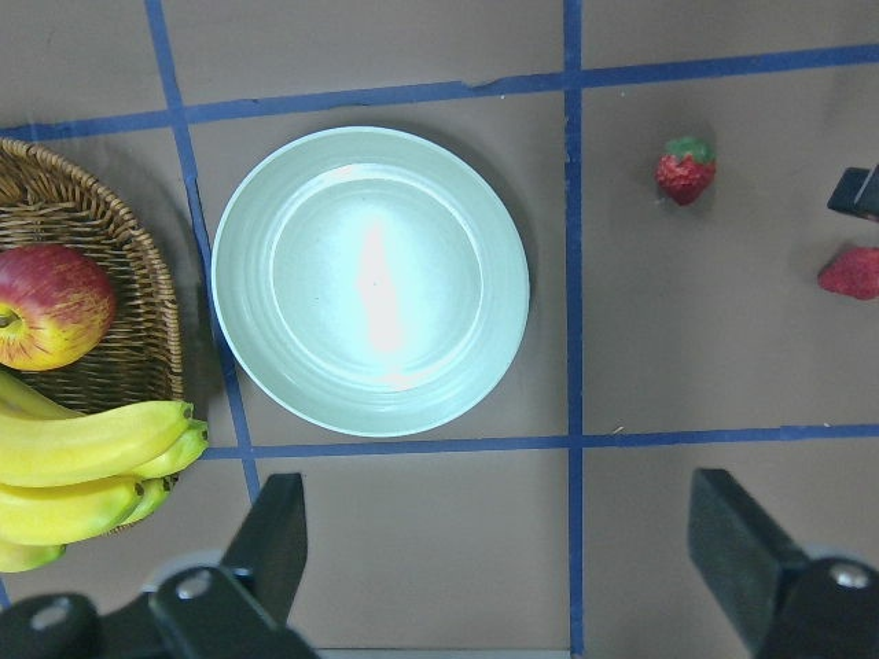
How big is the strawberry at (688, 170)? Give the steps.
Actual span ≈ 3.3 cm
Opposite edges: (665, 149), (706, 187)
Span in the image = √((706 − 665)² + (187 − 149)²) = 56 px
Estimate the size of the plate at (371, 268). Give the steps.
Actual span ≈ 19.4 cm
Opposite edges: (212, 281), (528, 281)
Span in the image = 528 − 212 = 316 px
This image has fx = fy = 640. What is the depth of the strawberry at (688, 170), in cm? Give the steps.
Distance from the camera = focal length × actual span / span in the image = 640 × 3.3 / 56 = 37.7 cm
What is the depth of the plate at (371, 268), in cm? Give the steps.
Distance from the camera = focal length × actual span / span in the image = 640 × 19.4 / 316 = 39.3 cm
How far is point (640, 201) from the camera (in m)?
0.387
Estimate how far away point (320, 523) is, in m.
0.486
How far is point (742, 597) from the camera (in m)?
0.117
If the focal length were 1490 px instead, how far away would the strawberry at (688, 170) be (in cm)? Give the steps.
Distance from the camera = focal length × actual span / span in the image = 1490 × 3.3 / 56 = 87.8 cm
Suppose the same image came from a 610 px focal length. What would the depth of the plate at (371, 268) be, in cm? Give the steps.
Distance from the camera = focal length × actual span / span in the image = 610 × 19.4 / 316 = 37.4 cm
